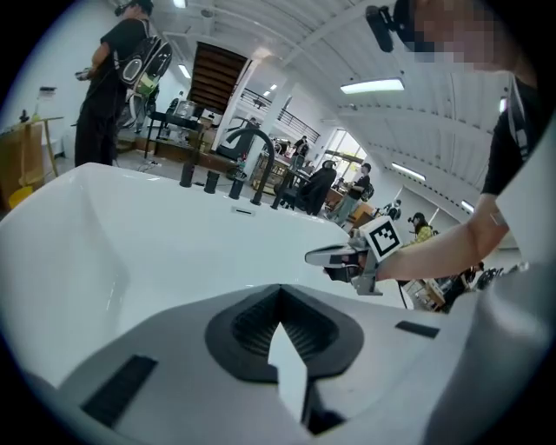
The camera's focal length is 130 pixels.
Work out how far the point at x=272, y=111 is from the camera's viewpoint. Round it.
About 2.3 m

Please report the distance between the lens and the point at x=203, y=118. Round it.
About 2.4 m

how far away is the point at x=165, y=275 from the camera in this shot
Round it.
About 0.5 m

